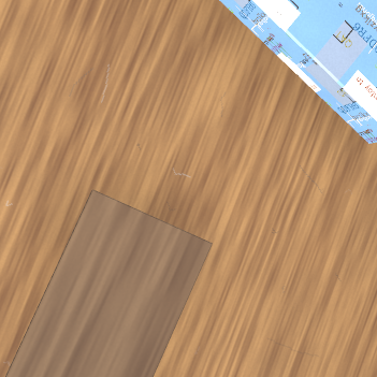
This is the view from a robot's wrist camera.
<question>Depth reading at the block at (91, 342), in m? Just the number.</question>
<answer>0.167</answer>
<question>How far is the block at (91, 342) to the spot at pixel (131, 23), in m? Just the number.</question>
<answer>0.122</answer>
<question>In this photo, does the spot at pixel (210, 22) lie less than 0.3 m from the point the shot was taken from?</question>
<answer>Yep.</answer>
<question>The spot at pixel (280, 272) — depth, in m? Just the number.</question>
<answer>0.223</answer>
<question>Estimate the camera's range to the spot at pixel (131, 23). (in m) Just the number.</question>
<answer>0.212</answer>
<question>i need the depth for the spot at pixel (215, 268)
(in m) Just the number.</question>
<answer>0.218</answer>
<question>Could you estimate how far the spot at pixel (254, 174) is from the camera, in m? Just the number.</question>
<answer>0.221</answer>
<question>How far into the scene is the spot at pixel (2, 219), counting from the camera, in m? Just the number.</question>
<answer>0.202</answer>
